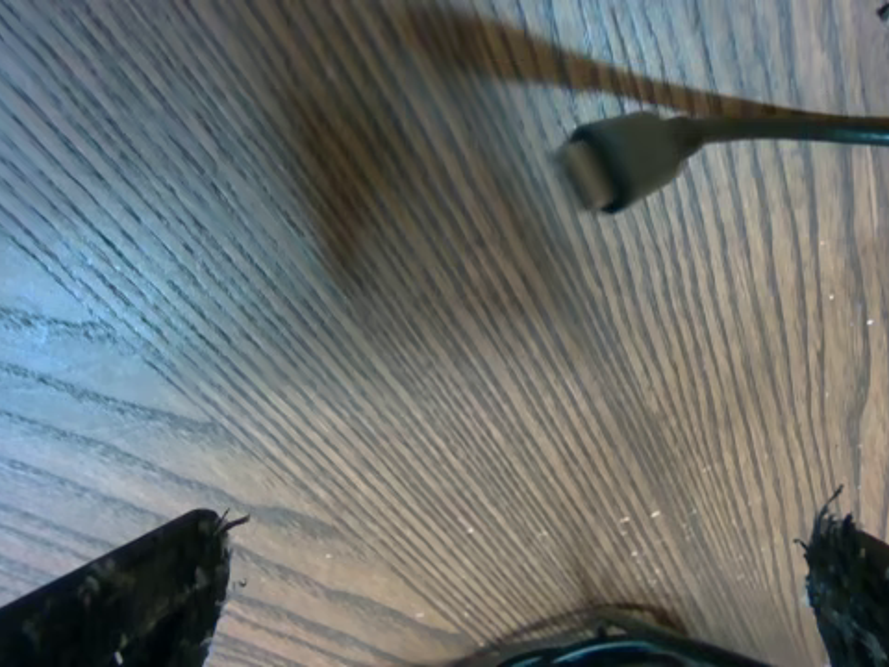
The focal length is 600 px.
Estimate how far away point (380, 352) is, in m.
0.139
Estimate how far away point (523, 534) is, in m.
0.187
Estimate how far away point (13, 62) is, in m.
0.094
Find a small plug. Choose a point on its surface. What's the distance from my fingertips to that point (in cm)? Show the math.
Where the fingertips would meet: at (520, 547), depth: about 9.5 cm
Small plug: at (625, 154), depth: about 12.2 cm
Forward = object depth - fingertip depth = 12.2 - 9.5 = 2.7 cm
Right of the fingertips: about 2.1 cm
Down from the fingertips: about -7.0 cm
Distance = sqrt(forward^2 + right^2 + down^2) = sqrt(2.7^2 + 2.1^2 + (-7.0)^2) = 7.8 cm
